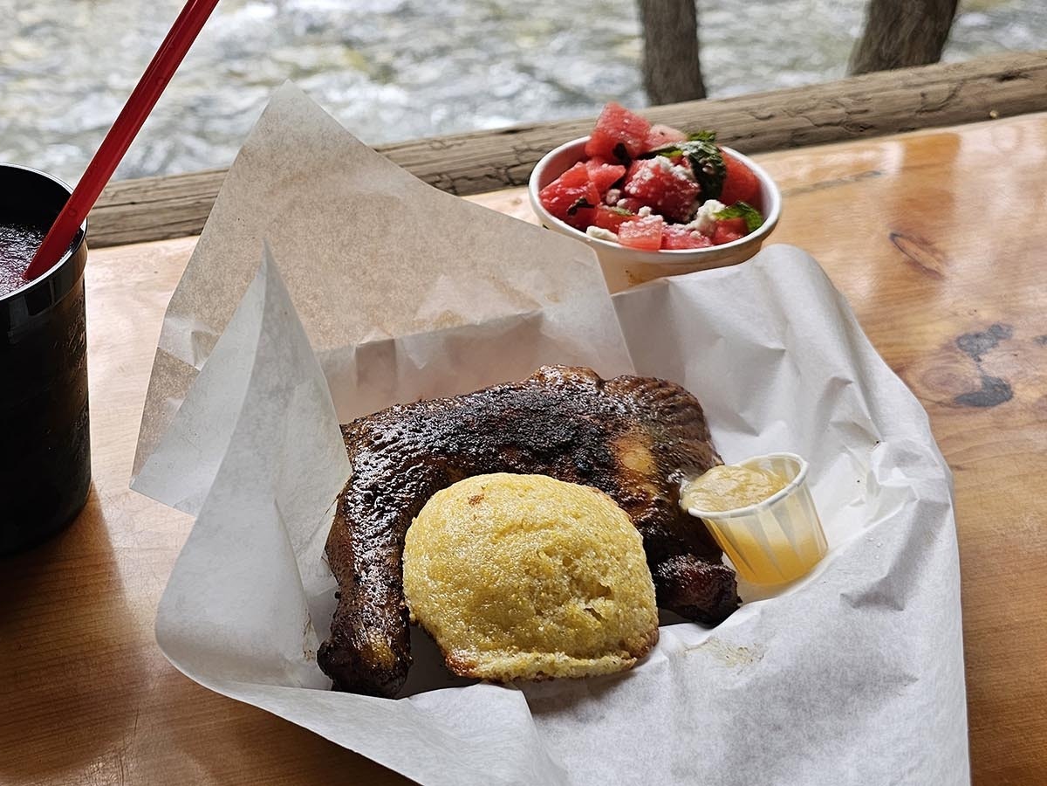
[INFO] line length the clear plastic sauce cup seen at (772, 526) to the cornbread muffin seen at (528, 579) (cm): 8.5
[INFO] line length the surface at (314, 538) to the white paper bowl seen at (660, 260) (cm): 18.7
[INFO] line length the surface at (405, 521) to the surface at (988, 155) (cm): 38.7
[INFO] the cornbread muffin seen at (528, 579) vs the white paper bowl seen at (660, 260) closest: cornbread muffin
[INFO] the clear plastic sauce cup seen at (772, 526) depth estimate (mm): 553
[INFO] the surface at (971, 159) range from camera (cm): 78.9
